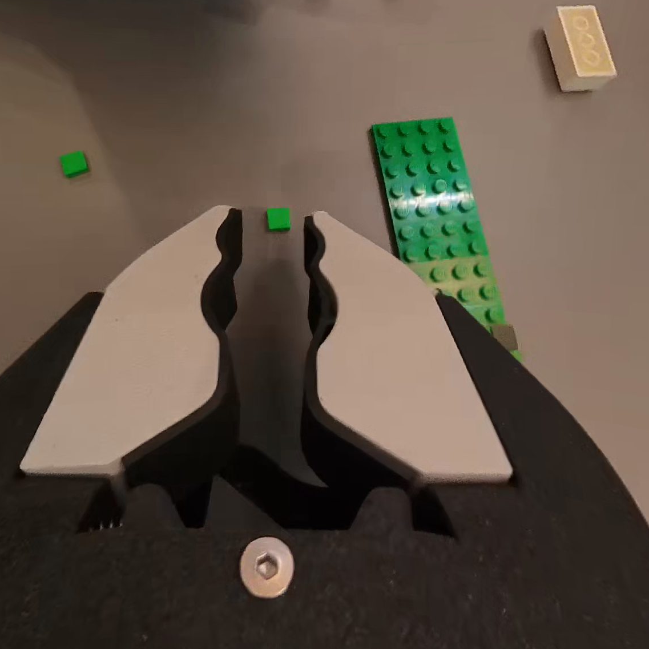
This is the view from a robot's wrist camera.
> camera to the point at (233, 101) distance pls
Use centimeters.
16.2 centimeters
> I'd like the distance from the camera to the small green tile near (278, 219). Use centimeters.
15.6 centimeters
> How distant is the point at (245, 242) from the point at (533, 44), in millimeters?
148 millimeters
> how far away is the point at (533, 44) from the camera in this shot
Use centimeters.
18.7 centimeters
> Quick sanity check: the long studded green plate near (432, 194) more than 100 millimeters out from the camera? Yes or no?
Yes
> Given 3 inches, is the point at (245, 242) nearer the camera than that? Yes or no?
No
